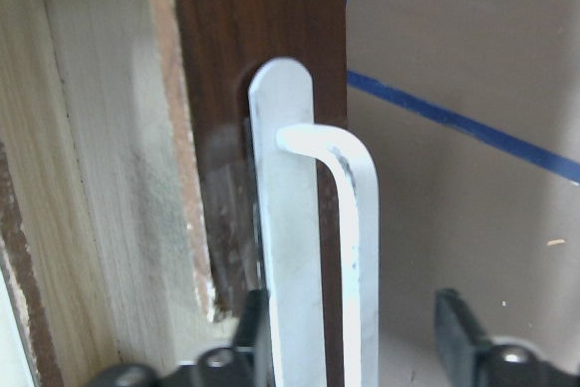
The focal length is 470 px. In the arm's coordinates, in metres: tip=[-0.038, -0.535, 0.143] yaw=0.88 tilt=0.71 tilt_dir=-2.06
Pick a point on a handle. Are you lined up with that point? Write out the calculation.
Handle: pixel (356, 217)
Spot straight below the gripper: (352, 309)
Gap right in the picture ≈ 0.001 m
Gap up in the picture ≈ 0.035 m
Picture right, in the arm's axes = (cos(yaw), sin(yaw)) = (cos(0.88), sin(0.88)) = (0.637, 0.771)
Picture up, in the arm's axes = (-sin(yaw), cos(yaw)) = (-0.771, 0.637)
Move = gap right × picture right + gap up × picture up = 0.001 × (0.637, 0.771) + 0.035 × (-0.771, 0.637) = (-0.026, 0.023) m
Target = tip + move = (-0.038, -0.535) + (-0.026, 0.023) = (-0.064, -0.512) m
Distance to move = √((-0.026)² + 0.023²) = 0.035 m
Lined up (within 0.02 m)? 0.035 ≥ 0.02, so no
